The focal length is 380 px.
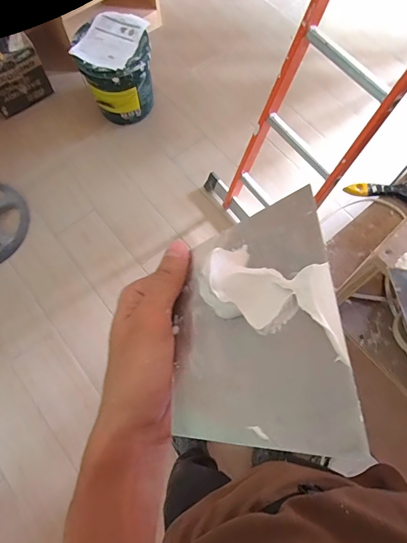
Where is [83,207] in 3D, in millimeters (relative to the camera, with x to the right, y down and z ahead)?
(-488, -258, 1547)

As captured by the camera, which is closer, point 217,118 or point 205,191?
point 205,191

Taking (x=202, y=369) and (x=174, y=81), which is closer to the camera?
(x=202, y=369)

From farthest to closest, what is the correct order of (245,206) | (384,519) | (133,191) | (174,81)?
(174,81) → (133,191) → (245,206) → (384,519)

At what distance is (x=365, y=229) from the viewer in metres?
0.713

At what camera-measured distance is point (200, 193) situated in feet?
5.095

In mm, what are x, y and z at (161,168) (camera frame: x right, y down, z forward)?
(-181, -449, 1663)

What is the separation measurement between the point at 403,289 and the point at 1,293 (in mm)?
1545

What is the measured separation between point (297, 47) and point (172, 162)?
0.772 meters

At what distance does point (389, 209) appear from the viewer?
729mm

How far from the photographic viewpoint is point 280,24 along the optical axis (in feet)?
6.279

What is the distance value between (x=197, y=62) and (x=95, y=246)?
103.1 centimetres

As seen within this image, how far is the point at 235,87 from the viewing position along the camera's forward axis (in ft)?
5.497

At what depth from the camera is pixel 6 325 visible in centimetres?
137.9

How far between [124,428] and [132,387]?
0.026 m

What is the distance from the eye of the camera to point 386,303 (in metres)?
0.657

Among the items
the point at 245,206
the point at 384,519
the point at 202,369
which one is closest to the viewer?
the point at 202,369

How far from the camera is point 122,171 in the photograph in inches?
65.11

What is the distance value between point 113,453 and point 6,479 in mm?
1285

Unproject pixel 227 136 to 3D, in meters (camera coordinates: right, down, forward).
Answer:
(0.110, -0.608, 1.721)

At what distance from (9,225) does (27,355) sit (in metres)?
0.513

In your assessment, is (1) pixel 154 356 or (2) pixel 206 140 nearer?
(1) pixel 154 356

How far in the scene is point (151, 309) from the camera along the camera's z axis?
0.732 ft
